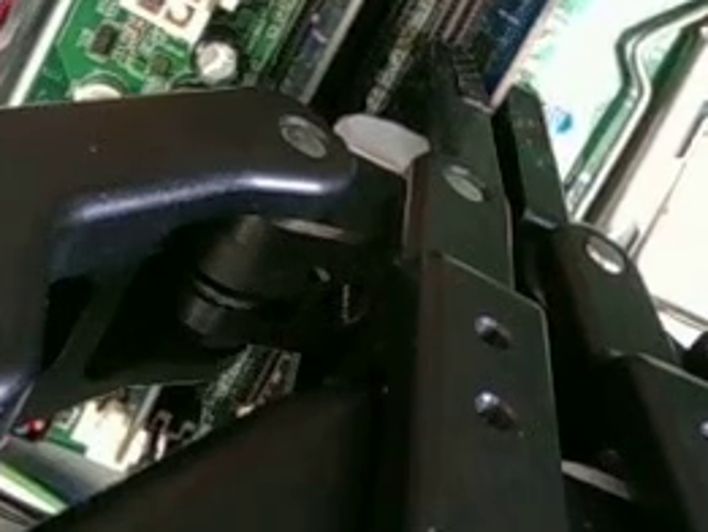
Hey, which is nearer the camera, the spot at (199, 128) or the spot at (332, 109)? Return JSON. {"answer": "spot at (199, 128)"}
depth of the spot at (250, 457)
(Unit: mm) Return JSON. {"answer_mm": 82}
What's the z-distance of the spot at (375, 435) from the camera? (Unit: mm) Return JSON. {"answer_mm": 89}
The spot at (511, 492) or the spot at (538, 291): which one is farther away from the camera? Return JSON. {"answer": "spot at (538, 291)"}
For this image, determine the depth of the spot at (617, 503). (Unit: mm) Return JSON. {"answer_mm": 95}
